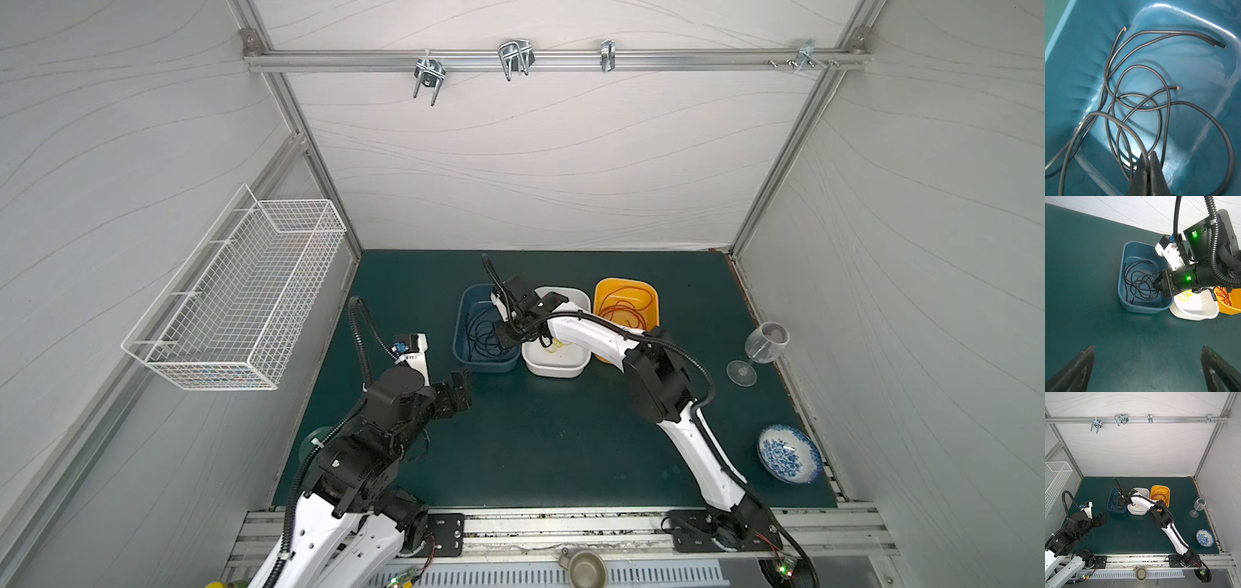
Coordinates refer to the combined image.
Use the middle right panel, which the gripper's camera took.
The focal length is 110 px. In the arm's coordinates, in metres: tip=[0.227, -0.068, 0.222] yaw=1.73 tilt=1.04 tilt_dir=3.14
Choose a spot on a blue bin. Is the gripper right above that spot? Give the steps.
Blue bin: pixel (1141, 309)
Where the gripper would land: (1121, 359)
Gap right in the image ≈ 0.033 m
Gap up in the image ≈ 0.107 m
Image right, in the arm's axes = (cos(yaw), sin(yaw)) = (cos(1.73), sin(1.73)) = (-0.159, 0.987)
Image up, in the arm's axes = (-sin(yaw), cos(yaw)) = (-0.987, -0.159)
Move = gap right × image right + gap up × image up = 0.033 × (-0.159, 0.987) + 0.107 × (-0.987, -0.159) = (-0.111, 0.016) m
New position = tip + move = (0.227, -0.068) + (-0.111, 0.016) = (0.116, -0.052) m
Distance to move = √((-0.111)² + 0.016²) = 0.112 m
Lined up (within 0.02 m)? 0.112 ≥ 0.02, so no
